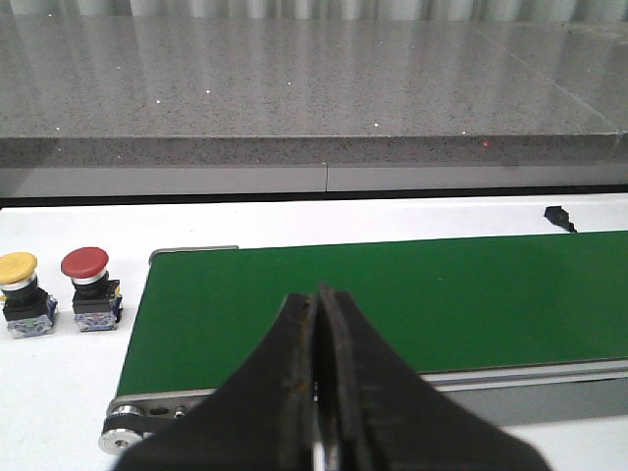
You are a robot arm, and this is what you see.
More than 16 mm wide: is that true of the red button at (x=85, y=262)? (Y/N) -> Y
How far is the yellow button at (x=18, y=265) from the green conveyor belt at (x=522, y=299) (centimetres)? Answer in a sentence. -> The distance of the yellow button at (x=18, y=265) from the green conveyor belt at (x=522, y=299) is about 42.7 cm.
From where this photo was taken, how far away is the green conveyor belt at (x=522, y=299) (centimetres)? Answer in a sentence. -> The green conveyor belt at (x=522, y=299) appears at a camera distance of 40.1 cm.
